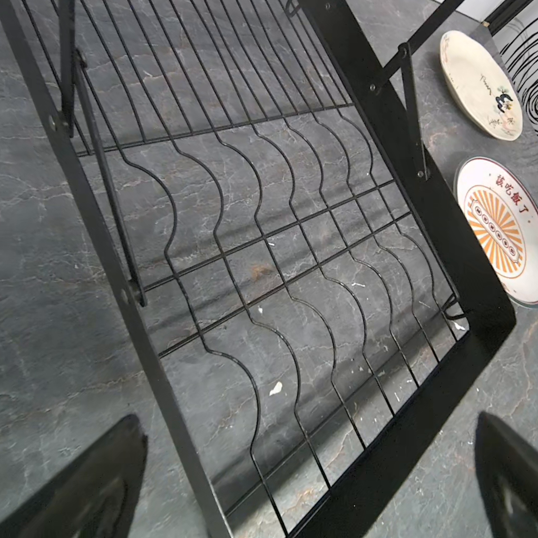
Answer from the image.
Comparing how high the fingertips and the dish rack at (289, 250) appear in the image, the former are lower.
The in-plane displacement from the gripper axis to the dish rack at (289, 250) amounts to 0.016 m left and 0.063 m down.
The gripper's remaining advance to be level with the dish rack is 0.198 m.
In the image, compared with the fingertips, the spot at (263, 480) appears lower.
